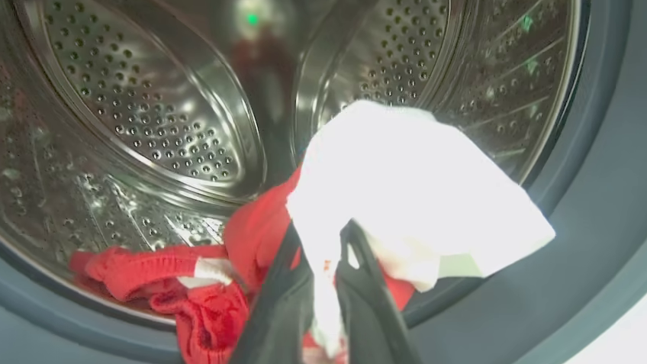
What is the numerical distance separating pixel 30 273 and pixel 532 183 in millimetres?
276

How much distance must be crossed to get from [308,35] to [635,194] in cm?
35.1

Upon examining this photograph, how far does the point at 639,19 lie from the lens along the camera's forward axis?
13.0 cm

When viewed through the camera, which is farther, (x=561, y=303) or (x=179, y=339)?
(x=179, y=339)

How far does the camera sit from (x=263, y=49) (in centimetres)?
42.2

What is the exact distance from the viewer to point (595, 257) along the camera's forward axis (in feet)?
0.521

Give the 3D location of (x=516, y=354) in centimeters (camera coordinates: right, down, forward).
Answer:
(9.6, 8.6, 17.9)

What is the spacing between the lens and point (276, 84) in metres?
0.442

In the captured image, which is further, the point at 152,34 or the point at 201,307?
the point at 152,34

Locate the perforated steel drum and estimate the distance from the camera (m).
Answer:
(139, 92), 0.433 m

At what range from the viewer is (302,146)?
0.470 metres

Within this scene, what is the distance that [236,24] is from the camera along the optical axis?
408mm

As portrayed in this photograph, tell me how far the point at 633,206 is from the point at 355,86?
34.0 centimetres

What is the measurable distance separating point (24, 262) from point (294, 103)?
1.042ft

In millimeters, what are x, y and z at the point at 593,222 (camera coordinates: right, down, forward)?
(119, 18, 161)

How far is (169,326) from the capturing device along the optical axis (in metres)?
0.229

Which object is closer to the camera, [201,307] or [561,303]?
[561,303]

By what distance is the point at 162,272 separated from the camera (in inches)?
8.50
